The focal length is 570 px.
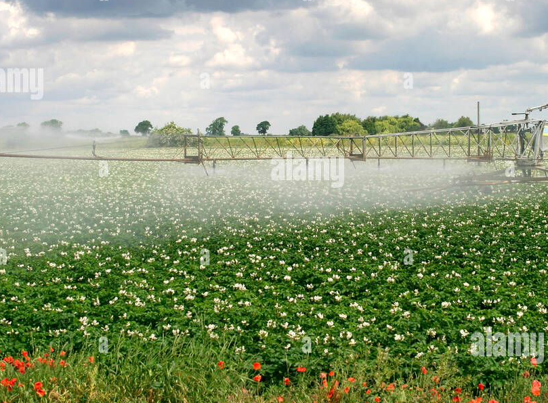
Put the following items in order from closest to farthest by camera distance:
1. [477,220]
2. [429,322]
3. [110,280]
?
[429,322] → [110,280] → [477,220]

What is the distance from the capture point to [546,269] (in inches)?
652

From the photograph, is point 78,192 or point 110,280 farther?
point 78,192

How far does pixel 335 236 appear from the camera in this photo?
2145 cm

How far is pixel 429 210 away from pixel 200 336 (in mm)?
18704

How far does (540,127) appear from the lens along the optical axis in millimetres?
32587

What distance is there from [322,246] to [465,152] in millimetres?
22530

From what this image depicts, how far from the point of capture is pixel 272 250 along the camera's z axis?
19.0 meters

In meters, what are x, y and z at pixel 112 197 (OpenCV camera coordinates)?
(-9.35, -0.23, 33.68)

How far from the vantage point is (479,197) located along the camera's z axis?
106ft

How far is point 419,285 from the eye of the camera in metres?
14.8

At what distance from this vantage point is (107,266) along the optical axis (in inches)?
693

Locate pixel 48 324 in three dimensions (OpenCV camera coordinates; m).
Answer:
(-4.65, 2.54, 12.05)

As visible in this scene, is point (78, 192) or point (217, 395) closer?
point (217, 395)

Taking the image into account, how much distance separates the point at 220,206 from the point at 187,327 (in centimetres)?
1790

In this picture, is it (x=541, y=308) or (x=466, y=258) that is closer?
(x=541, y=308)

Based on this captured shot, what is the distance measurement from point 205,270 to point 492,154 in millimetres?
24542

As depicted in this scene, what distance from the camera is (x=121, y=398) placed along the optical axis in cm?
718

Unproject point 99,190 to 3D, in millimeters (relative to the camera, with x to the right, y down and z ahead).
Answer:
(-11091, -688, 36882)

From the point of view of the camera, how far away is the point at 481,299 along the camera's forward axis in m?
13.6

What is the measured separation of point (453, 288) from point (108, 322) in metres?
8.34

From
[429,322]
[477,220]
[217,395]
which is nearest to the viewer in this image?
[217,395]

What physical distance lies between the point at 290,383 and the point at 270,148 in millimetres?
29626
